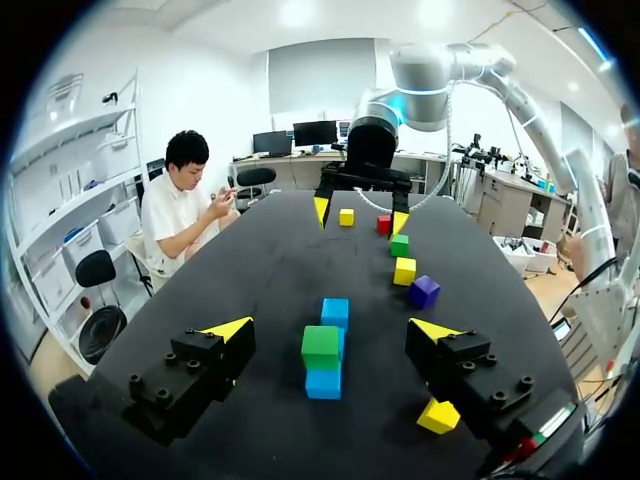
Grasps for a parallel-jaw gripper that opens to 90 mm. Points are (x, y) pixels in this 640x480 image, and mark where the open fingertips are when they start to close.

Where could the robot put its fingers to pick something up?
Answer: [[398, 294], [442, 307]]

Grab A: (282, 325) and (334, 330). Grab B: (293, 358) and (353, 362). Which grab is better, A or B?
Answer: B

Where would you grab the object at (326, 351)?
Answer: [[294, 365], [350, 365]]

